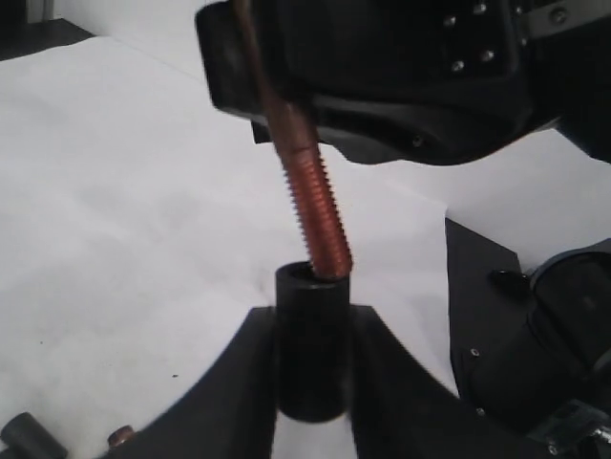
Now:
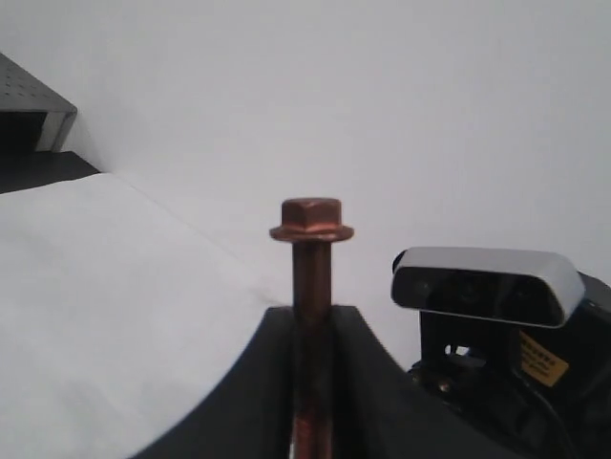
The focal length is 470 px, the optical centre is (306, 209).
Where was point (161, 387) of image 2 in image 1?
[193, 227]
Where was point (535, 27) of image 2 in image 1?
out of view
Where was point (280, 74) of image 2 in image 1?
out of view
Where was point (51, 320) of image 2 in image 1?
[70, 175]
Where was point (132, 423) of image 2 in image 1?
[167, 258]
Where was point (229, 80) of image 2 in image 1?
out of view
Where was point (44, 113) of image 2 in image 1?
out of view
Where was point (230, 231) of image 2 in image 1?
hidden
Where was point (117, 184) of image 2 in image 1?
[118, 45]
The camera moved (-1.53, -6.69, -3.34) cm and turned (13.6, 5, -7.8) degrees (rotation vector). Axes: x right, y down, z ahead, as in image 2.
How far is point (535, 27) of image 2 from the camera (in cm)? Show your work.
Match in image 1: out of view, so can't triangulate
Depth by eye ≈ 47.4 cm
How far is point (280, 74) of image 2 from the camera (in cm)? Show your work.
Match in image 1: out of view, so can't triangulate
Depth by eye ≈ 57.8 cm
